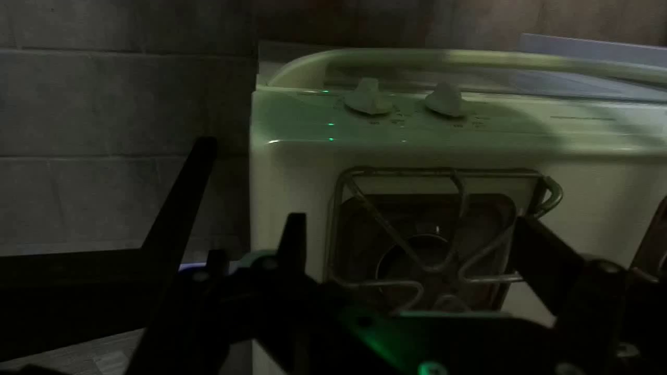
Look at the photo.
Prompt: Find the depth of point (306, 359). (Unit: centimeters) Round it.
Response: 10 centimeters

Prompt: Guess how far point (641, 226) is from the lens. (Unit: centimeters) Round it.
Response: 45 centimeters

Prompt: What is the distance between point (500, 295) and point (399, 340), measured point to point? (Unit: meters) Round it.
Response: 0.42 meters

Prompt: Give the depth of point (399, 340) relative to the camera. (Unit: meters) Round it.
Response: 0.08 meters

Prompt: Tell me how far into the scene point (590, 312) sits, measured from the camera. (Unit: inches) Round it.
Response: 3 inches

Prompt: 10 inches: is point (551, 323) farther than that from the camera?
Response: yes

